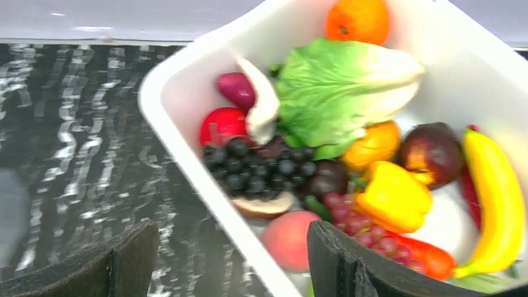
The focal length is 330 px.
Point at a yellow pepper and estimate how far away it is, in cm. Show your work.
Position in the image: (395, 199)
Opposite edges: (367, 184), (426, 214)
Apparent size = √((426 − 367)² + (214 − 184)²) = 66 px
Real size ≈ 7.3 cm
Distance = focal length × real size ÷ apparent size = 330 × 7.3 ÷ 66 = 36.5 cm
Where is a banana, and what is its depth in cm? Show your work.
Position in the image: (497, 249)
Opposite edges: (487, 272), (496, 145)
Apparent size = √((496 − 487)² + (272 − 145)²) = 127 px
Real size ≈ 13.8 cm
Distance = focal length × real size ÷ apparent size = 330 × 13.8 ÷ 127 = 35.9 cm
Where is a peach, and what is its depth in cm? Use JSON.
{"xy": [284, 234], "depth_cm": 35.9}
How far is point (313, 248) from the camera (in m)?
0.139
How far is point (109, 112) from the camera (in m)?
0.509
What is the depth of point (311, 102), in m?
0.373
